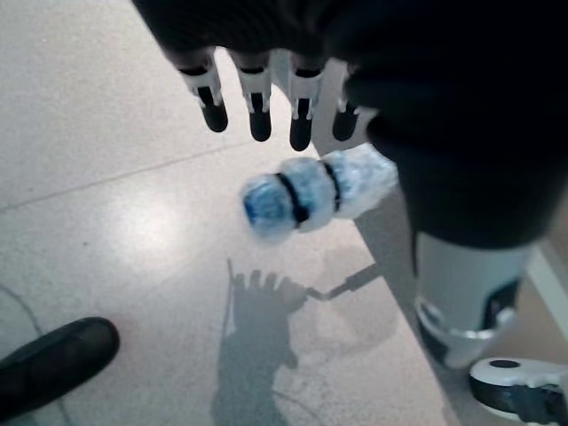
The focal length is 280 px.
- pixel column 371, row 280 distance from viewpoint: 47.4 centimeters
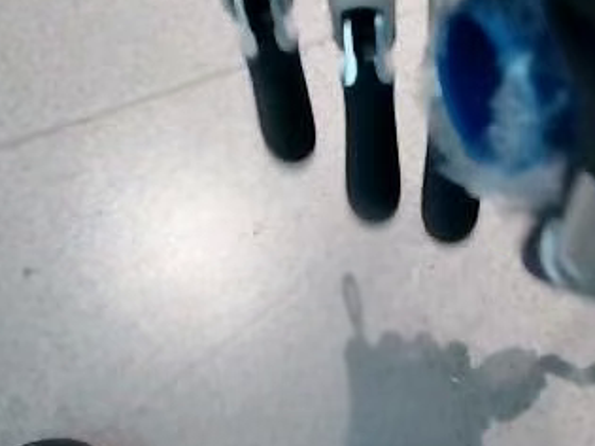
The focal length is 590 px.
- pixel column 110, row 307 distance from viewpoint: 39.4 centimeters
